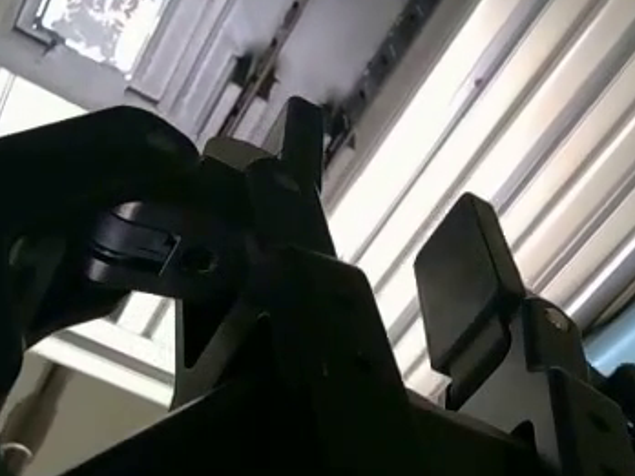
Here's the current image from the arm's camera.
What depth does the camera see the spot at pixel (376, 274) at (mm)? Roughly is fine. -> 321
How far away from the viewer does the spot at pixel (4, 272) sit (mm)? Roughly is fine. -> 78
Depth estimate for the spot at pixel (524, 143), please. (in mm) Roughly is fine. -> 285
Range to the spot at pixel (411, 351) (mm)? Roughly is fine. -> 343
How far off is the spot at pixel (395, 121) from whoever took this picture (mm)? Roughly is fine. -> 283
Work out how far the spot at pixel (548, 64) is from the camera's viewpoint. (in mm) Roughly is fine. -> 267
